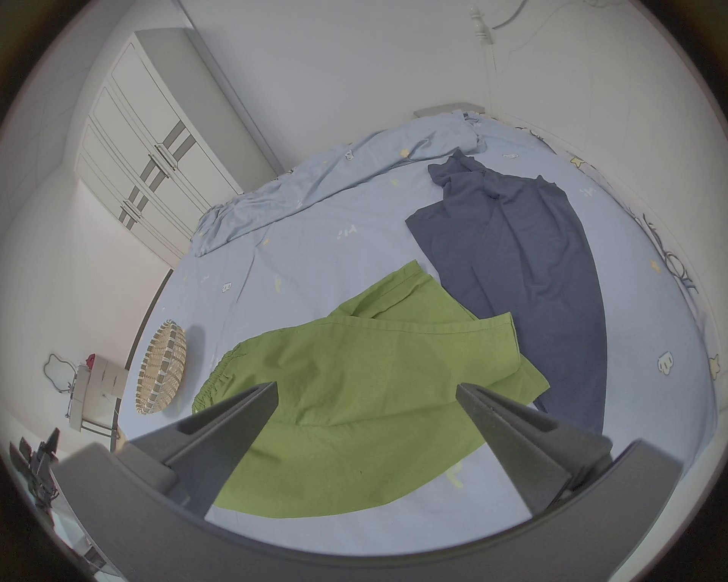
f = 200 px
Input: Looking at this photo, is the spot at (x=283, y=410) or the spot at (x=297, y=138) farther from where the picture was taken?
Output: spot at (x=297, y=138)
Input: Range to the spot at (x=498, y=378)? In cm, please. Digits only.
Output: 17.1
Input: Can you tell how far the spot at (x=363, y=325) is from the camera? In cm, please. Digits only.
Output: 28.5
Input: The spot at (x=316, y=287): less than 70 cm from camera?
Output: yes
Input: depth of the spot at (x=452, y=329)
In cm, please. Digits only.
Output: 23.4
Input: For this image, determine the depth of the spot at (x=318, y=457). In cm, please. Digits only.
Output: 20.0
